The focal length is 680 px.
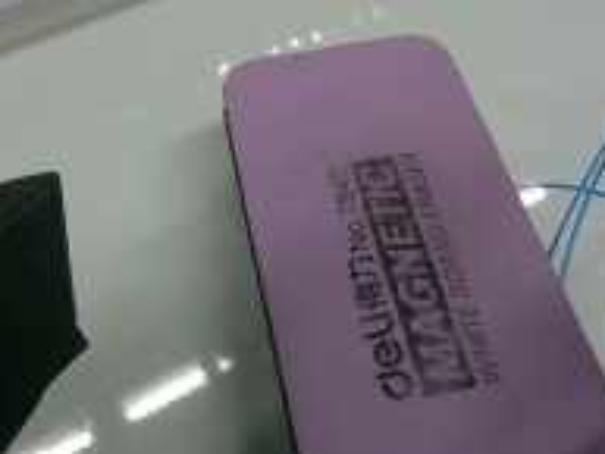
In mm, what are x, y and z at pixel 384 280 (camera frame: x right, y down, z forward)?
(14, 9, 118)

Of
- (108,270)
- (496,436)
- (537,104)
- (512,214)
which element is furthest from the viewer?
(537,104)

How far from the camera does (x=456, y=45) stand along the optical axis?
0.18 m

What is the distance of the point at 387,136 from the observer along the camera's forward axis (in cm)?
13.5

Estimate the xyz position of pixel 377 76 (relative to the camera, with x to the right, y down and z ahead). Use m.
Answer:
(0.016, -0.032, 0.143)

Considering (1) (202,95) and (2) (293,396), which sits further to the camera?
(1) (202,95)

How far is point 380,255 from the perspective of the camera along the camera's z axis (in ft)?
0.40

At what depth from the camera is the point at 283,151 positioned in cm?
13.3

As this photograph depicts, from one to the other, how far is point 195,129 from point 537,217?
0.09 metres

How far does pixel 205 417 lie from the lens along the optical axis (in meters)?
0.14

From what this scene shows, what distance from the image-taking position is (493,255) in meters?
0.12

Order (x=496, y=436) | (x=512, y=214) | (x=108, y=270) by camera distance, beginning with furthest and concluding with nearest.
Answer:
1. (x=108, y=270)
2. (x=512, y=214)
3. (x=496, y=436)

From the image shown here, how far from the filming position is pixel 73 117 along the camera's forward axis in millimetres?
175

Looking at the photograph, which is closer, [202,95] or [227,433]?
[227,433]

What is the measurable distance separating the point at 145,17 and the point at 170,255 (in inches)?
3.07

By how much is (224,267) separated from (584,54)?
11.6cm

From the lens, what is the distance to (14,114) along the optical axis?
176 millimetres

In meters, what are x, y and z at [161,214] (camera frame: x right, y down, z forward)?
(-0.032, -0.003, 0.160)

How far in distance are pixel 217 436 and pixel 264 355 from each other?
1.8 centimetres

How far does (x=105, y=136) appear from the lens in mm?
171

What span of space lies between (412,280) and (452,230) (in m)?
0.01

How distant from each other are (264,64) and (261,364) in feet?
0.21

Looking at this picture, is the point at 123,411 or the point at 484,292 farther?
the point at 123,411
